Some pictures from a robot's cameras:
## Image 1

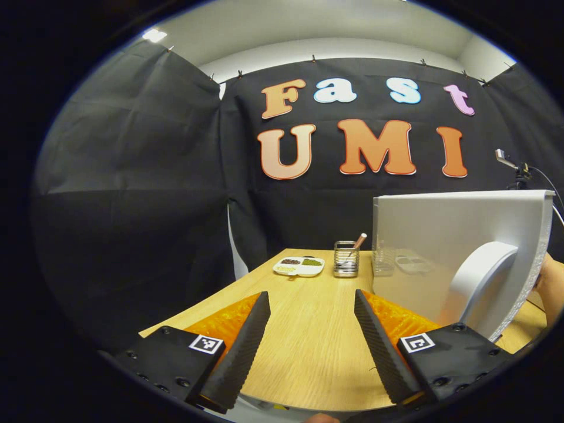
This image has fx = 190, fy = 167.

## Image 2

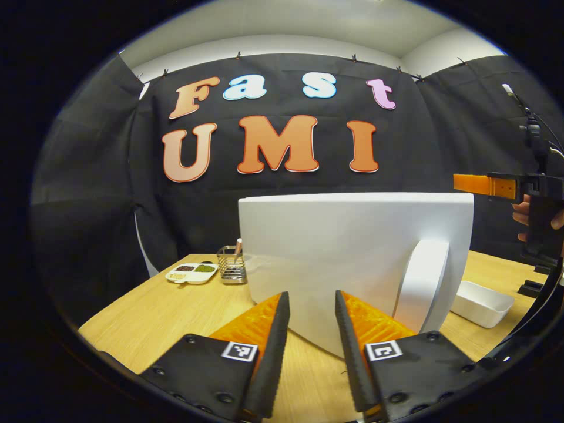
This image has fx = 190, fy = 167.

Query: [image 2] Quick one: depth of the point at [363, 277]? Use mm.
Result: 145 millimeters
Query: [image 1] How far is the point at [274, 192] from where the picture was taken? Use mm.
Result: 968 millimeters
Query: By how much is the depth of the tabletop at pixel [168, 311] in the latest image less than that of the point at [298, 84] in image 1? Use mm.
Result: 559 millimeters
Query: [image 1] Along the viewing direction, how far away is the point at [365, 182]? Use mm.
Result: 787 millimeters
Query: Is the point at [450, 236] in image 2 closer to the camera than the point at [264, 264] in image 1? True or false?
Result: true
